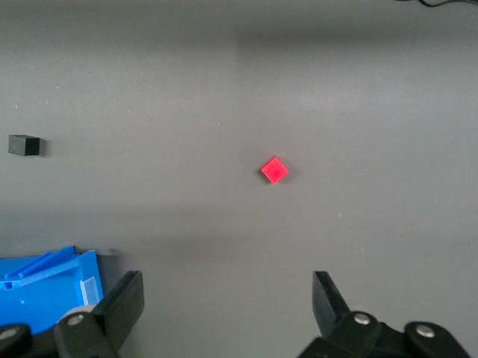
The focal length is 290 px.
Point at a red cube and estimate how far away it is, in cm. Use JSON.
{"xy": [274, 170], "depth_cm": 53.0}
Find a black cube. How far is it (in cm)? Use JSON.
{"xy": [24, 145], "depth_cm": 55.2}
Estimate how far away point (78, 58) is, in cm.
55.1
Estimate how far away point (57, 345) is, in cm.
9.4
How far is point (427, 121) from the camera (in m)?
0.53
